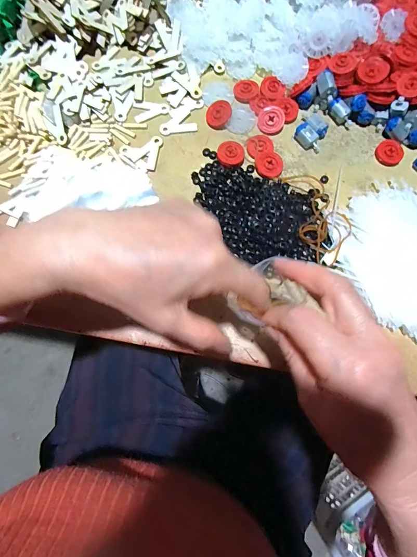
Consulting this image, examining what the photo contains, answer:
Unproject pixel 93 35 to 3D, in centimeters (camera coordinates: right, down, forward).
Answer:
(-14.4, -30.6, 38.0)

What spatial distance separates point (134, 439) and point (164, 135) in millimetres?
384

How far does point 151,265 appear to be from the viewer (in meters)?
0.174

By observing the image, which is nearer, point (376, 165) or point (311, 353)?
point (311, 353)

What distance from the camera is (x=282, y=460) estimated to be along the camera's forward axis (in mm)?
446

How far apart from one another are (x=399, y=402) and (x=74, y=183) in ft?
1.181

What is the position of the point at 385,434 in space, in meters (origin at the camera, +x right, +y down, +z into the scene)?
(0.095, 0.084, 0.163)

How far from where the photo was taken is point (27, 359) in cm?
95.2

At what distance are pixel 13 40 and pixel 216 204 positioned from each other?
1.099 ft

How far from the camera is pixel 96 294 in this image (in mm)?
180

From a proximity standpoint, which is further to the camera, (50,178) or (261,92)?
(261,92)

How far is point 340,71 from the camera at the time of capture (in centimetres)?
36.7

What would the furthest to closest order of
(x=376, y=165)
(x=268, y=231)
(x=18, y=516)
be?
(x=376, y=165) > (x=268, y=231) > (x=18, y=516)

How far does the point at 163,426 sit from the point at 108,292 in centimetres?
28.9

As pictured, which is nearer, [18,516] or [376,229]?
[18,516]

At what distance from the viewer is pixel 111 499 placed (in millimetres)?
242

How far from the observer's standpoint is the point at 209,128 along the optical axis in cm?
37.4

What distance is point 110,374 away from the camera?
1.294 feet

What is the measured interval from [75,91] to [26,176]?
0.118 m

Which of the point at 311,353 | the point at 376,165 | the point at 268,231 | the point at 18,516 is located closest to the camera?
the point at 311,353

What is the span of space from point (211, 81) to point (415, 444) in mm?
426

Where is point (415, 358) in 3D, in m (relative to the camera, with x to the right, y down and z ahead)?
(0.216, 0.083, 0.315)

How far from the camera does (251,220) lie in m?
0.332
